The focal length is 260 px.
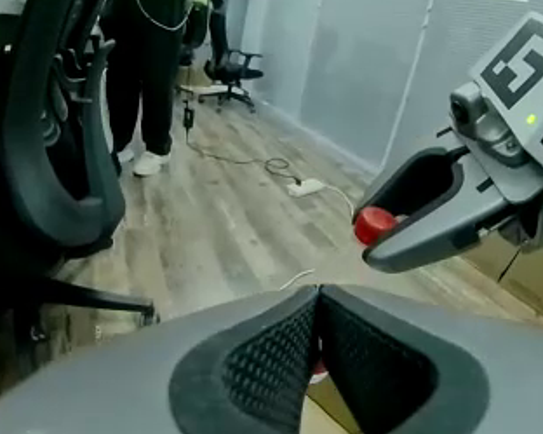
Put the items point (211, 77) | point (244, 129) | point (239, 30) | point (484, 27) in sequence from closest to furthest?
1. point (484, 27)
2. point (244, 129)
3. point (211, 77)
4. point (239, 30)

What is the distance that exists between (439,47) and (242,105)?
2.20m

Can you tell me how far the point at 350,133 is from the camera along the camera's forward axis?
6.376ft

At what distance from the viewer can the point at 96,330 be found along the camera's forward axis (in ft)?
2.21

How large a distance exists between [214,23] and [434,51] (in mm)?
2043

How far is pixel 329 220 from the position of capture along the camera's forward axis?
129.2 centimetres

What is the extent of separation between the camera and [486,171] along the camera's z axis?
12.4cm

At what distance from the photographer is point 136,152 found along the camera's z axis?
1.49 m

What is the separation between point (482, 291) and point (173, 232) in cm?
134.9

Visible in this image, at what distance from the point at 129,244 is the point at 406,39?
1.91 m

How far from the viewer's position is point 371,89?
1661 mm

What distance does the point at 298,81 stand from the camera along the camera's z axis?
2379 millimetres

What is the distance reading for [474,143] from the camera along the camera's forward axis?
5.47 inches

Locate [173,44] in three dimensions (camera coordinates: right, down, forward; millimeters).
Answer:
(-498, -790, 1064)

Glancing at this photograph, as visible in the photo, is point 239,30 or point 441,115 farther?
point 239,30

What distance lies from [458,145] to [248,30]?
384.3 centimetres

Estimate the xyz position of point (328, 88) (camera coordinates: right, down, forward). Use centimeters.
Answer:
(47.5, -111.1, 205.0)

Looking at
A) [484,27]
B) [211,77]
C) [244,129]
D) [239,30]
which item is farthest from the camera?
[239,30]

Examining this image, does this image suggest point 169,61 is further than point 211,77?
No

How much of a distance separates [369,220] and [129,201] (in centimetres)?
119.2

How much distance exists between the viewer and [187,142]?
1.76 meters

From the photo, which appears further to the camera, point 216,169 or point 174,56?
point 216,169

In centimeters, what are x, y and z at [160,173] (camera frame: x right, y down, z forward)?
(-59.7, -21.7, 137.7)
